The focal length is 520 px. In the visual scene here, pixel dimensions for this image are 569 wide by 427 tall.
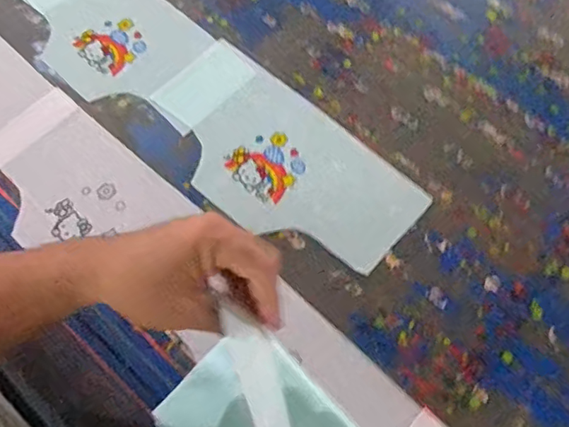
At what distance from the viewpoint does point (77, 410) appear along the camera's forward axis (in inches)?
18.84

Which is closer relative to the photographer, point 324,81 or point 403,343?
point 403,343

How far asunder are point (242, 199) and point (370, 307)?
0.178 meters

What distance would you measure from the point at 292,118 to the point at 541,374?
0.373m

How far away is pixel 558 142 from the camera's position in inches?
23.56

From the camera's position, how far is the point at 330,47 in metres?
0.644

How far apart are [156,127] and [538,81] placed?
466 mm

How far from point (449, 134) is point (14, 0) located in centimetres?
58.0

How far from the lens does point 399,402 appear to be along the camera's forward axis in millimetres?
487

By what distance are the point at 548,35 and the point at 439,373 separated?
45.4 centimetres

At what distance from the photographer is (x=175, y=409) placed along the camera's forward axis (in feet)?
1.575

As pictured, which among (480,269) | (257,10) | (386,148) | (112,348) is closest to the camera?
(112,348)

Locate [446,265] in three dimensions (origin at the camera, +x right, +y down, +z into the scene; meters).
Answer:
(0.169, 0.054, 0.541)

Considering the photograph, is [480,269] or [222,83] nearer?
[480,269]

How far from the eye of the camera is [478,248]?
0.548 metres

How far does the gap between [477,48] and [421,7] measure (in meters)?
0.090

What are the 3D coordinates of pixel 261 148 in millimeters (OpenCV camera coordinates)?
(-26, -75, 589)

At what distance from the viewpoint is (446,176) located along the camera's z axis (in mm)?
578

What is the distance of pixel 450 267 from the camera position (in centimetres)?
54.1

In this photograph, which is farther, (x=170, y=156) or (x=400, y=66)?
(x=400, y=66)

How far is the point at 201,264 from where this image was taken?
0.357 metres

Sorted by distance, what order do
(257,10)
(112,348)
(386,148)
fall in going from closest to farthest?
(112,348) → (386,148) → (257,10)

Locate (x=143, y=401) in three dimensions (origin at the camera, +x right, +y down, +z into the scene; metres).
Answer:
(-0.132, 0.176, 0.484)
